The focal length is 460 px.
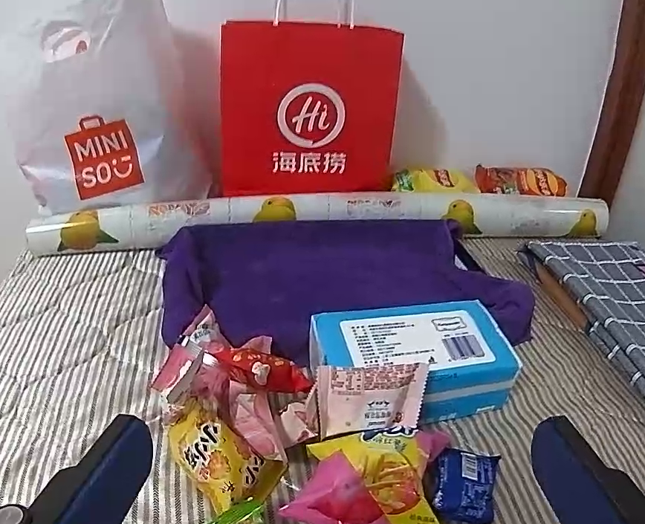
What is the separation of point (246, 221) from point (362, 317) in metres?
0.237

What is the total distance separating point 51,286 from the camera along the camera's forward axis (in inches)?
18.69

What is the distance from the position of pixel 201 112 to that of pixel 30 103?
25.8 cm

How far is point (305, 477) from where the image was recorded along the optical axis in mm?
299

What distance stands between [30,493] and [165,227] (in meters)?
0.347

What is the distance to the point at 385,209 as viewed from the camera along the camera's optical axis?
582mm

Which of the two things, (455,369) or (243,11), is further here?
(243,11)

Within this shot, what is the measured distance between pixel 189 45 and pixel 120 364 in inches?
17.39

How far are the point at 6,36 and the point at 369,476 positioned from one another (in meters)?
0.587

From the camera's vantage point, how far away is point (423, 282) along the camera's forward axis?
522 mm

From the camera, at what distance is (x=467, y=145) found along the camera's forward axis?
2.425ft

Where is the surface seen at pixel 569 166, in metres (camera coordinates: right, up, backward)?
(0.484, 0.194, -0.794)

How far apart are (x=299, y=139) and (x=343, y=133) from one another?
58 millimetres

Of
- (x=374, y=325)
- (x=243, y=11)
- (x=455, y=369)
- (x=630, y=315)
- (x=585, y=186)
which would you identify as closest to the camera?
(x=455, y=369)

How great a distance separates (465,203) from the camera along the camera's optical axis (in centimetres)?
60.5

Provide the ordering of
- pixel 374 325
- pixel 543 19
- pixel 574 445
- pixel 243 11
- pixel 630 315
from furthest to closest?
pixel 543 19
pixel 243 11
pixel 630 315
pixel 374 325
pixel 574 445

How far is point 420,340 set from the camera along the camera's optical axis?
0.350 metres

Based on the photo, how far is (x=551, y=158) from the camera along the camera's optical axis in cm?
77.9

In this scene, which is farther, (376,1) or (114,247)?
(376,1)

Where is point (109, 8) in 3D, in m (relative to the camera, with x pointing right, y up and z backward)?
(-0.228, 0.272, -0.395)

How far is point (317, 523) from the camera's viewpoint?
241mm

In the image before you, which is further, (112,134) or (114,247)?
(114,247)

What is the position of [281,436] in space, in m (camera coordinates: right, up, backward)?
(-0.028, -0.115, -0.286)
